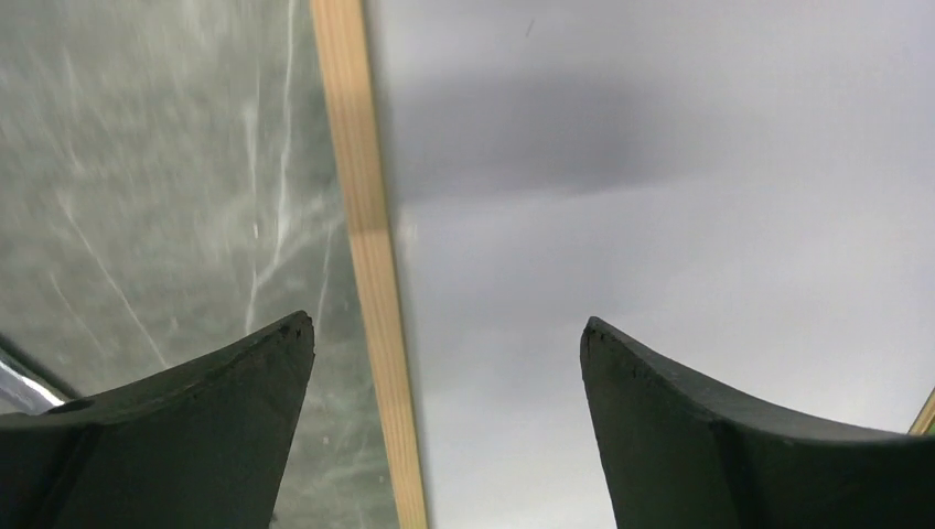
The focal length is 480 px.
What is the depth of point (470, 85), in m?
0.17
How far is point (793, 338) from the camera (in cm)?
25.5
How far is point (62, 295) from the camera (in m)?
0.20
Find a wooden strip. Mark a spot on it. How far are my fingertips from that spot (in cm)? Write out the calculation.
Where the fingertips would meet: pixel (446, 323), depth ~ 14.9 cm
Wooden strip: pixel (404, 465), depth ~ 24.5 cm
Forward = object depth - fingertip depth = 24.5 - 14.9 = 9.6 cm
Right of the fingertips ~ -2.6 cm
Down from the fingertips ~ 8.5 cm
Straight-line distance = sqrt(forward**2 + right**2 + down**2) = sqrt(9.6**2 + (-2.6)**2 + 8.5**2) = 13.1 cm
